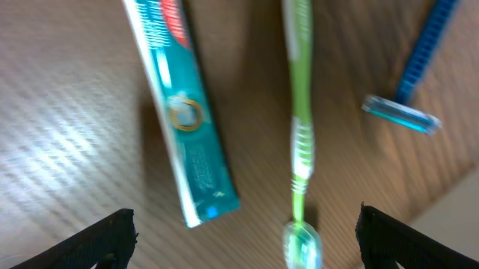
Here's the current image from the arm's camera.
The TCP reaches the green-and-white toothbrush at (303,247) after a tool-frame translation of 0.040 m to the right, 0.059 m down and 0.035 m forward.
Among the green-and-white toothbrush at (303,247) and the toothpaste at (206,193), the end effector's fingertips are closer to the toothpaste.
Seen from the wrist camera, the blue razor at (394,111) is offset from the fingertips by 0.098 m to the right.
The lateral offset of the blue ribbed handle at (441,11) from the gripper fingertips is 0.127 m to the right.
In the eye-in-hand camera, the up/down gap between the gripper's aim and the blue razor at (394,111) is 0.018 m up.
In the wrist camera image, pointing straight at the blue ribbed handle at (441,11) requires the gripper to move up.
